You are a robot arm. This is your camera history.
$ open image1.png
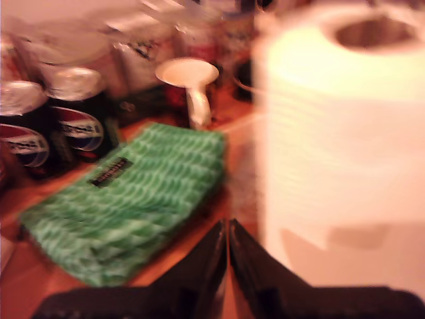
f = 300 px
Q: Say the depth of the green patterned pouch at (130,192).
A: 352 mm
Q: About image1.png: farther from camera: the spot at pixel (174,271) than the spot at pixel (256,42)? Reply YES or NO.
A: NO
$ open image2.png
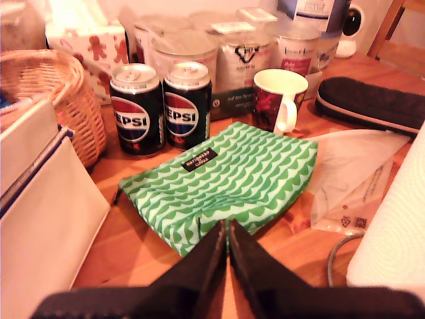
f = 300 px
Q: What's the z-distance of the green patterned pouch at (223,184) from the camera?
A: 371 mm
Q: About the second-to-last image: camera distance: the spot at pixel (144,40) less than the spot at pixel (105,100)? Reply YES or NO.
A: NO
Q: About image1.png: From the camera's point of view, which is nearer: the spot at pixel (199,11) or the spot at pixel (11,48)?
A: the spot at pixel (11,48)
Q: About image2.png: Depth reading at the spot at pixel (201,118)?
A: 414 mm
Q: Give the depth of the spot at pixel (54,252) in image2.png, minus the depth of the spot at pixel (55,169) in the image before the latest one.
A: -135 mm
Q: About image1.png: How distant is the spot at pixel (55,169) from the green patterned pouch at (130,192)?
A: 118 mm
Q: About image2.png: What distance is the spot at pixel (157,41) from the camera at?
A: 446 mm
